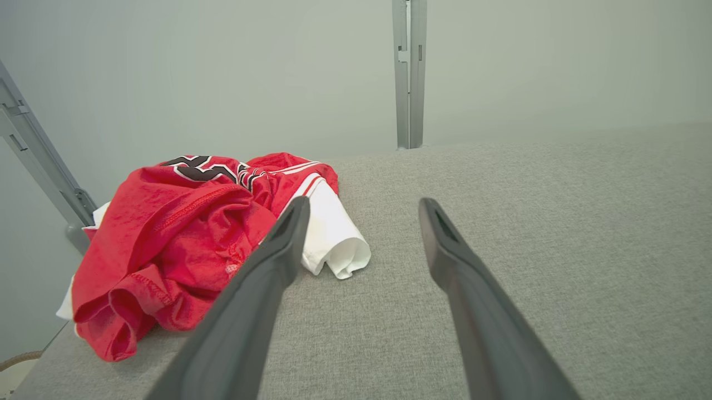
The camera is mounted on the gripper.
> Checking: how far is the surface at (179,126) from my camera right now in mm?
736mm.
> Which is at a greater distance from the camera, the surface at (502,94) or the surface at (297,354)?
The surface at (502,94).
> What's the distance from my viewpoint to the surface at (596,50) in mm?
666mm.
> The surface at (79,121) is how far from the camera in mm?
711mm.
